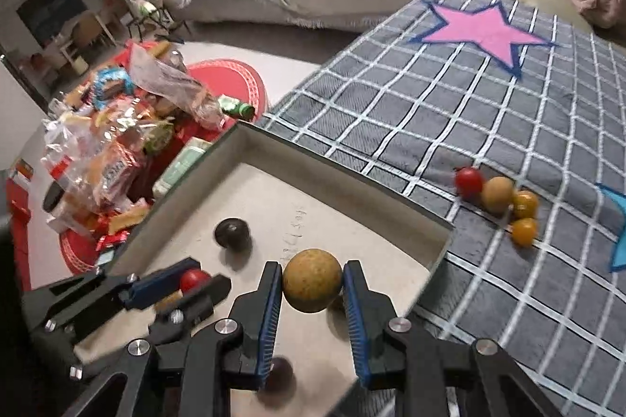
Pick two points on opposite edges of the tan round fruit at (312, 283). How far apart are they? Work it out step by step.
Real size ~ 2.7 cm
Edge pixels: (312, 248), (312, 313)
Apparent size = 313 - 248 = 65 px
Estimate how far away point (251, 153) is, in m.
0.273
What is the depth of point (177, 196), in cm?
24.5
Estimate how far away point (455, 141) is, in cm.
22.8
